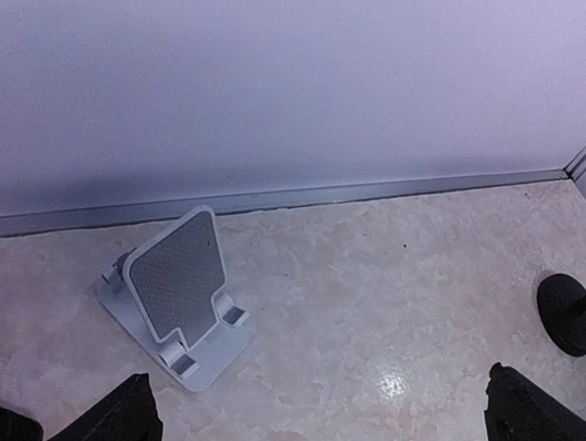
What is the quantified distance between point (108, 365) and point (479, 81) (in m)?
0.431

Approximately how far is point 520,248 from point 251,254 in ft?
1.130

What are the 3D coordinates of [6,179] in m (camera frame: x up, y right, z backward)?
(0.031, -0.244, -0.271)

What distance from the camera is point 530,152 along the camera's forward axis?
54.5cm

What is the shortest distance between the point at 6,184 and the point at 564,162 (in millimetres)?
866

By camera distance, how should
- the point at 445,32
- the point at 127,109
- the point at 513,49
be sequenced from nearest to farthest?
the point at 127,109
the point at 445,32
the point at 513,49

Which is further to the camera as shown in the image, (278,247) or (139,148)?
(278,247)

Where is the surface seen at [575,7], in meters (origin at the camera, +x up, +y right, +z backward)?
(0.231, 0.306, -0.304)

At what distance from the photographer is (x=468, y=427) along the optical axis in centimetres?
28.5

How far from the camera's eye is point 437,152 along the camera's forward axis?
1.490ft

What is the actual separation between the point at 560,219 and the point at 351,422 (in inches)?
18.74

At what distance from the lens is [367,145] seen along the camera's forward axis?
398mm

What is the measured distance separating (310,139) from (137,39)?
18.9cm

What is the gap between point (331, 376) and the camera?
11.37 inches

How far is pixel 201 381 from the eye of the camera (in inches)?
10.17

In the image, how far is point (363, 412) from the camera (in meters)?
0.276

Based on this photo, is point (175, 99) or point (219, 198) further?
point (219, 198)

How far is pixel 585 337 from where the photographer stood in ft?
1.192

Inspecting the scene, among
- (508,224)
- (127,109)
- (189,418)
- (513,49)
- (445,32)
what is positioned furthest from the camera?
(508,224)

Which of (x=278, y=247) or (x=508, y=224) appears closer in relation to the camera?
(x=278, y=247)

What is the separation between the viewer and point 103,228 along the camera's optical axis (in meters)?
0.309

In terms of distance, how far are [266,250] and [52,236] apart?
18.7 cm

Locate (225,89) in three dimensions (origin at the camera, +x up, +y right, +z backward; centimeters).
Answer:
(9.9, -5.2, -28.5)
